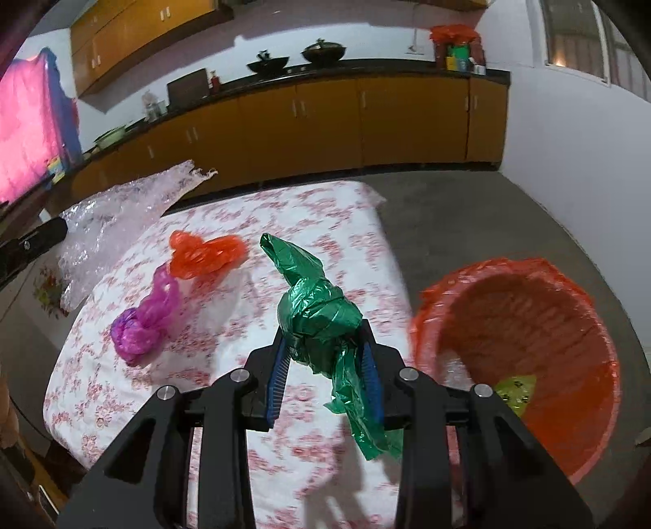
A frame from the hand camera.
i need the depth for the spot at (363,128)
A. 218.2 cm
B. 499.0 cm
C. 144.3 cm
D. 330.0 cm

C. 144.3 cm

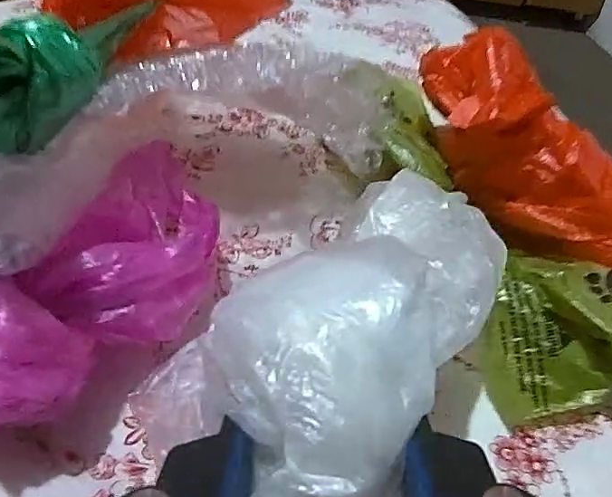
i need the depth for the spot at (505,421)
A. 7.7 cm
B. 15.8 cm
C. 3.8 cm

B. 15.8 cm

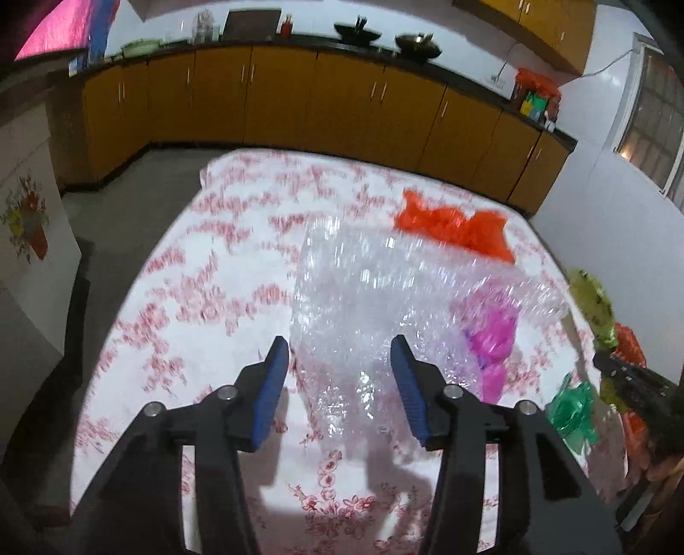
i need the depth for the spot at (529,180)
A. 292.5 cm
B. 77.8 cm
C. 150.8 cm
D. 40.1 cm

C. 150.8 cm

